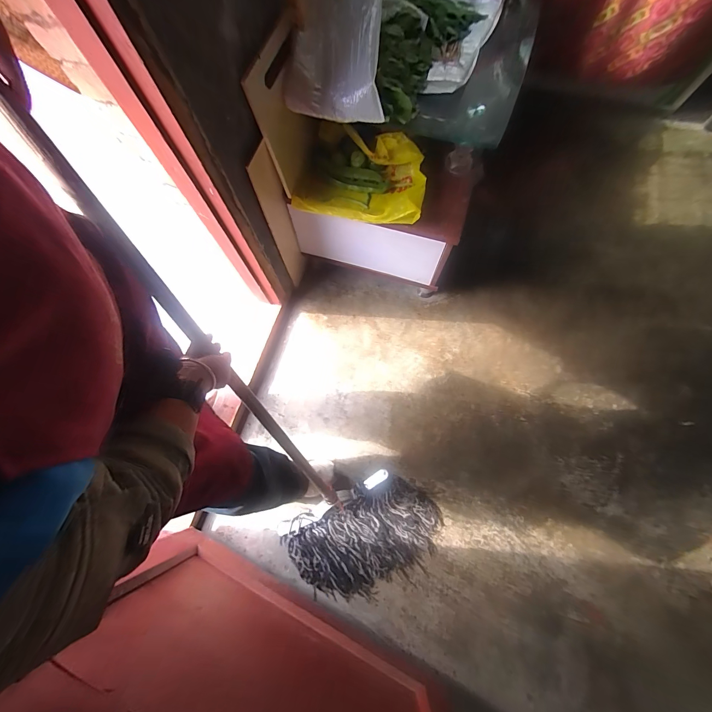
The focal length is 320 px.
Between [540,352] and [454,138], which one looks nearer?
[454,138]

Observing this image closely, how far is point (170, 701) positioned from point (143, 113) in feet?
2.958

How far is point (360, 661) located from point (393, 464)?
1.608ft

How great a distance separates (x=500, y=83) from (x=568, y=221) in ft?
3.037

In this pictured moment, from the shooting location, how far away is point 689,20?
1.149 meters

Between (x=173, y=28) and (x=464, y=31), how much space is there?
2.594 ft

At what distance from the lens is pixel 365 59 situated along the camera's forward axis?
75.2cm

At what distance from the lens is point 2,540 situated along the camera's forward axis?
0.130 metres

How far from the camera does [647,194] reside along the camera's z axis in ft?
4.400

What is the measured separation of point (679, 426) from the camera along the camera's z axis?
108.1 cm

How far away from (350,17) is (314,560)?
142.3cm

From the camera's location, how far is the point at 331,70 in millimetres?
789

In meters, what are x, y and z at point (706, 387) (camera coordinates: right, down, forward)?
(1.209, 0.108, 1.118)

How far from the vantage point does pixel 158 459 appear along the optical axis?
34.2 cm

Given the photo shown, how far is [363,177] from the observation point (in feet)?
3.040

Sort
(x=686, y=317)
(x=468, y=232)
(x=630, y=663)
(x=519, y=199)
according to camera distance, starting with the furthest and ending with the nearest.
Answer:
(x=468, y=232), (x=519, y=199), (x=686, y=317), (x=630, y=663)

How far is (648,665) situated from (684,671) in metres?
0.106

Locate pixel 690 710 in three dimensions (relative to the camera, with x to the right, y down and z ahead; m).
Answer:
(0.922, 0.978, 0.895)

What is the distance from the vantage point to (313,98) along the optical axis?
771 millimetres

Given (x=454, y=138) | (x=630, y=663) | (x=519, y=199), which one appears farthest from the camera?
(x=519, y=199)

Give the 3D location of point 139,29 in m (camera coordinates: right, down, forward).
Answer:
(-0.292, -0.441, 0.439)

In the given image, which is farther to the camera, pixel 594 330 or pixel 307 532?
pixel 594 330

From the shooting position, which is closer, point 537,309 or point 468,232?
point 537,309
